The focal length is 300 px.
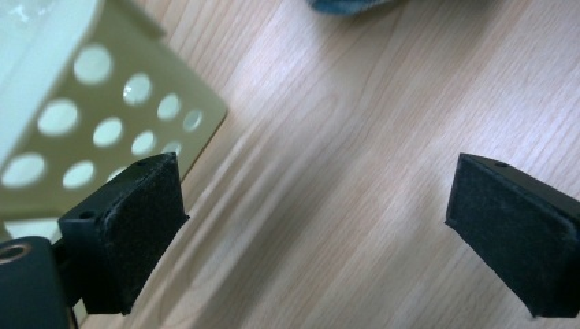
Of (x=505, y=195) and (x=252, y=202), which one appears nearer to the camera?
(x=505, y=195)

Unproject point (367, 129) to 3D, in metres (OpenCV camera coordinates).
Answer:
(0.032, -0.014, 0.122)

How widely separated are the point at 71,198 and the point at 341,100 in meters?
0.10

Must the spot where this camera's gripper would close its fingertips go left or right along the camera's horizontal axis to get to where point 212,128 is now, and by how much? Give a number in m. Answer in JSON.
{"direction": "left", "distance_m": 0.044}

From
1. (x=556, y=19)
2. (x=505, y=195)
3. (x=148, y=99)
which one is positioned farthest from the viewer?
(x=556, y=19)

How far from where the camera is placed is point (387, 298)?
111 mm

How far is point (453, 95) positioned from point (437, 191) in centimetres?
3.9

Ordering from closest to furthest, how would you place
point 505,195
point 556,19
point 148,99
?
point 505,195 < point 148,99 < point 556,19

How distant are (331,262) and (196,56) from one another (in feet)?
0.38

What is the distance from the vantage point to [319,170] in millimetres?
124

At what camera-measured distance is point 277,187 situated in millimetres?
128

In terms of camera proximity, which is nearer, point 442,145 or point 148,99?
point 148,99

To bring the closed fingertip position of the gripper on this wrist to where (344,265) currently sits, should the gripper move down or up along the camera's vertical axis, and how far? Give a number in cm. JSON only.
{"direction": "down", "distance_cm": 3.2}

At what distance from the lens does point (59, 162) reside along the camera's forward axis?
0.260 feet

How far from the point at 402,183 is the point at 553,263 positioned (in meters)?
0.06

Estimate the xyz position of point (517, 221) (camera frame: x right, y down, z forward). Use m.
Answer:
(0.052, 0.013, 0.068)

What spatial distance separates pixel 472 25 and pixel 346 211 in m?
0.09

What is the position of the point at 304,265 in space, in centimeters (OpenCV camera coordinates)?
(0.6, 4.0, 12.0)

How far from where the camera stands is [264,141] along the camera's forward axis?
0.13 m

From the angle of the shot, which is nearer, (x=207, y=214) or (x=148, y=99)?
(x=148, y=99)

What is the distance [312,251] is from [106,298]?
74 millimetres

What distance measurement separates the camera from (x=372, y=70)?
12.6 centimetres

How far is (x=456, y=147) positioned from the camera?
0.11 meters

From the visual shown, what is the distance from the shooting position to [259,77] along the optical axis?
0.14 metres

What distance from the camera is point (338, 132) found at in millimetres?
125

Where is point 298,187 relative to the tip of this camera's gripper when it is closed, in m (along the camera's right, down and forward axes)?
(-0.006, 0.002, 0.012)

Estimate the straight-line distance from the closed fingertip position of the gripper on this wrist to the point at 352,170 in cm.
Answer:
1.8
